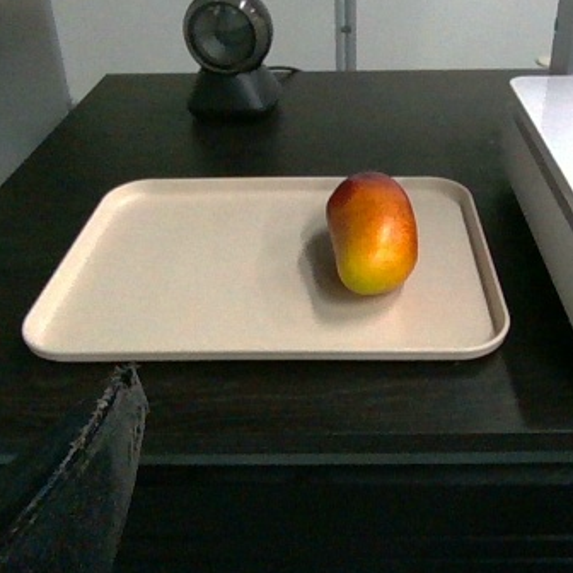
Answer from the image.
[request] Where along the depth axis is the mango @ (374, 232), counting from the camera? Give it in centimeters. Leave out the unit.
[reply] 44.2
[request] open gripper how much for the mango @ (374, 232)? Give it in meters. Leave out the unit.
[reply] 0.057
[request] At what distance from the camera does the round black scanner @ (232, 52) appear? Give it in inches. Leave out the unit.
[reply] 28.3
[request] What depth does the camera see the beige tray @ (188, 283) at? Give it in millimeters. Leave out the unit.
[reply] 479
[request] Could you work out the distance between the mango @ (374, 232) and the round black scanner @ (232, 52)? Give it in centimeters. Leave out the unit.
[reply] 36.2
